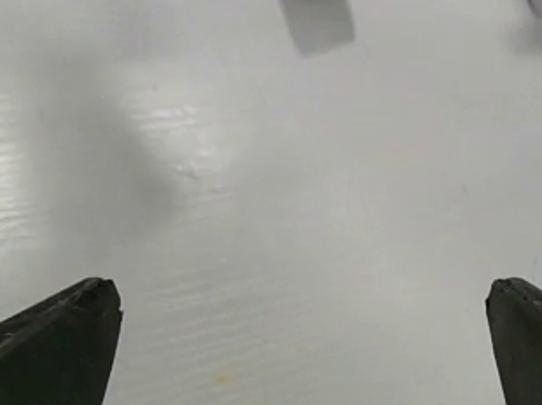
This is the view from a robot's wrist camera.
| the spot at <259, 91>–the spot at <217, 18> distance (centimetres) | 3.9 |
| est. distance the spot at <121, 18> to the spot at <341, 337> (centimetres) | 16.7 |
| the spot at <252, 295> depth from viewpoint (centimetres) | 28.6 |
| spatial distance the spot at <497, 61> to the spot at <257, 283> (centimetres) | 23.7 |
